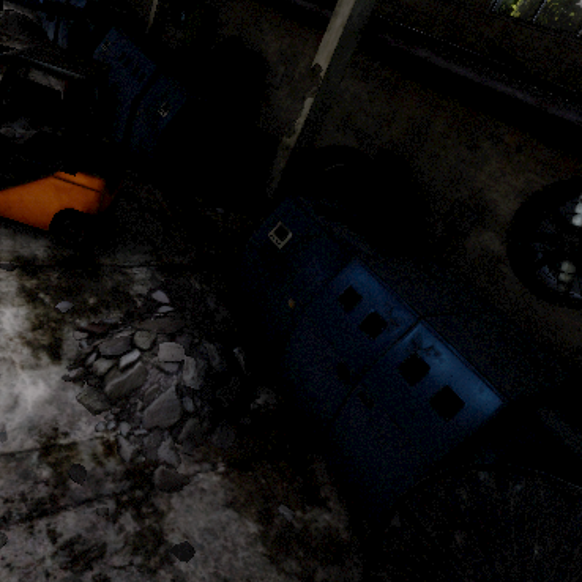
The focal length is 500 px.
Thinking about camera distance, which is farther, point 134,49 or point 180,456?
point 134,49

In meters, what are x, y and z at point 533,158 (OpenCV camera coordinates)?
(4.39, -2.47, 9.60)

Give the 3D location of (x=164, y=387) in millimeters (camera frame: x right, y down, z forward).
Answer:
(-1311, 968, 5184)

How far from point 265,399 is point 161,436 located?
143 cm

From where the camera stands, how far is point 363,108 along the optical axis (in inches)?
496

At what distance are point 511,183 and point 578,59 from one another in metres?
2.32

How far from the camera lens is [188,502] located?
4620mm

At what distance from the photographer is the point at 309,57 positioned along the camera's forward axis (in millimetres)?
14010

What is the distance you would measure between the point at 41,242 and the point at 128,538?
422cm

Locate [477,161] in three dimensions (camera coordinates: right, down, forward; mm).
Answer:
(3688, -2645, 10420)

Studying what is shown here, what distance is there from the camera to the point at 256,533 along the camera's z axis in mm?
4683

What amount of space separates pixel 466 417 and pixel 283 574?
204cm

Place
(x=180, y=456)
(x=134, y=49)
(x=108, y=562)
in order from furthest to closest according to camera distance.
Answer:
(x=134, y=49) → (x=180, y=456) → (x=108, y=562)

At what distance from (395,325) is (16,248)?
4.86m

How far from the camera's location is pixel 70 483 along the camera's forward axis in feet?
14.0

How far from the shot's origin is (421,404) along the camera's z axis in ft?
16.1

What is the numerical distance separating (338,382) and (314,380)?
37 cm

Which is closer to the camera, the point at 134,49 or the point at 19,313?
the point at 19,313

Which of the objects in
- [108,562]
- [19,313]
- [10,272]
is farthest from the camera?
[10,272]

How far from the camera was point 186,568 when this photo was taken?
4.18 m

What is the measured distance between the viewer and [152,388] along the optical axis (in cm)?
517

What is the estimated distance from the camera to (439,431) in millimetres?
4762

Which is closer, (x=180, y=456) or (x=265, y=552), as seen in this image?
(x=265, y=552)
